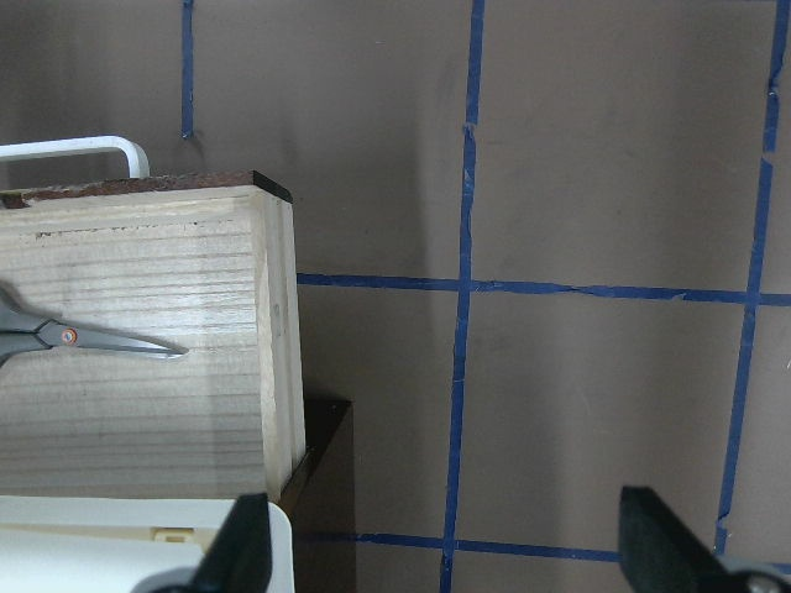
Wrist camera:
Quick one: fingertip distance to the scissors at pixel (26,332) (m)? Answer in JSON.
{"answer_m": 0.367}

